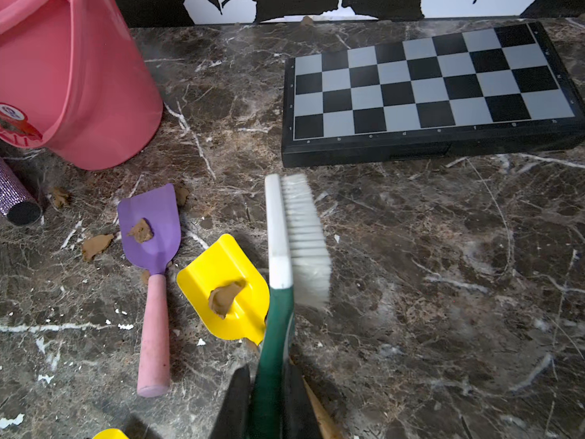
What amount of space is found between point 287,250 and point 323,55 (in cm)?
31.1

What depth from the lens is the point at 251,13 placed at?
18.47 inches

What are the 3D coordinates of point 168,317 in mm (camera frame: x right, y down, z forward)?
(-120, 88, 239)

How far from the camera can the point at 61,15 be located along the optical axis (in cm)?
20.8

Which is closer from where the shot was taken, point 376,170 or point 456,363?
point 456,363

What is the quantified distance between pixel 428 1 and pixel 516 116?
0.787 feet

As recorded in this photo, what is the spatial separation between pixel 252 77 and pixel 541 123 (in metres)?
0.33

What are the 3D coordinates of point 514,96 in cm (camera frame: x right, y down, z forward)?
(21.7, -11.3, 29.3)

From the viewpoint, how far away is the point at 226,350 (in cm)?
23.8

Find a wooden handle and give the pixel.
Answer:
(326, 427)

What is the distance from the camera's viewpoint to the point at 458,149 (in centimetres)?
29.3

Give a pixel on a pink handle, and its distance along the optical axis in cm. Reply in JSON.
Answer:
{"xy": [156, 335], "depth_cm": 22.0}

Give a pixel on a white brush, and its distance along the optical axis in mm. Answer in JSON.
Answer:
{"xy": [298, 238], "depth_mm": 130}

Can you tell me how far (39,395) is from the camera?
0.23 m

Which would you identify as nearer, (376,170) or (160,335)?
(160,335)

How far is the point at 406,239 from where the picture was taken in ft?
0.89

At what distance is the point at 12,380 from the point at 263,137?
0.37 metres

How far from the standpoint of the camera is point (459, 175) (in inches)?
11.61

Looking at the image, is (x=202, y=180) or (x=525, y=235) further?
(x=202, y=180)

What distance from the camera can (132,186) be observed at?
1.078 ft
